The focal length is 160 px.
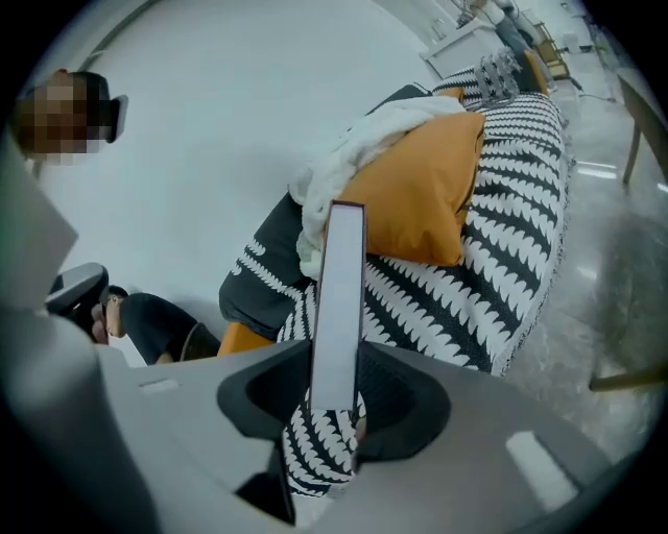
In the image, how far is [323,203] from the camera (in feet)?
1.292

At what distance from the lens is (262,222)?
564 mm

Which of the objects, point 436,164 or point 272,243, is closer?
point 436,164

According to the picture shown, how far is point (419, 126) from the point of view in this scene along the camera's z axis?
0.951 feet

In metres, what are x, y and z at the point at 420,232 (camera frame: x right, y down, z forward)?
(0.097, -0.036, 0.175)

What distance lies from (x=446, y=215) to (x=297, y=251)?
1.365ft

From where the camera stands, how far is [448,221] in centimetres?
15.5

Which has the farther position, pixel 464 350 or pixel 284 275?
pixel 284 275

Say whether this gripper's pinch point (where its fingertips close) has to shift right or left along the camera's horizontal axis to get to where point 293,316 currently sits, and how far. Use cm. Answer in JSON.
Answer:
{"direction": "left", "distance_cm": 15.2}

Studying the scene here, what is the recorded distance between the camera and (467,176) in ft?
0.552

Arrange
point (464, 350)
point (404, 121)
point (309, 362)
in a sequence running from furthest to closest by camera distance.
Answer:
point (404, 121) > point (464, 350) > point (309, 362)

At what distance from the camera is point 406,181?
0.191 metres

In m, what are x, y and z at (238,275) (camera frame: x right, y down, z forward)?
(-0.385, 0.052, 0.547)

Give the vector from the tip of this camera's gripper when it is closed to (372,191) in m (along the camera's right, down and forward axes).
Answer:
(0.062, -0.171, 0.139)

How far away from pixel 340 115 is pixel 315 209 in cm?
50.5

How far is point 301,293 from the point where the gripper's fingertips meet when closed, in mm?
504

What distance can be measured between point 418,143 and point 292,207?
0.428m

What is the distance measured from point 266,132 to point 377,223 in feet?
1.945

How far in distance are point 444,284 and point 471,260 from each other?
0.163ft

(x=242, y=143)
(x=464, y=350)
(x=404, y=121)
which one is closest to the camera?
(x=464, y=350)

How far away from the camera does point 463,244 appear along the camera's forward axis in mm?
191

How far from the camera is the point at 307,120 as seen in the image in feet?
1.629

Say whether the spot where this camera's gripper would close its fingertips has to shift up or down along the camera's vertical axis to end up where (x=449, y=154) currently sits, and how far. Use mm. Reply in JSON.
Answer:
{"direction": "up", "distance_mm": 214}

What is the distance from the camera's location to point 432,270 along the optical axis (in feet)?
0.730

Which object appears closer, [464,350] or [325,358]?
[325,358]

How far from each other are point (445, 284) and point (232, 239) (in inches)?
26.63

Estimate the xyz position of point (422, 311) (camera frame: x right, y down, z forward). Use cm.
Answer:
(12.0, 7.0, 20.6)
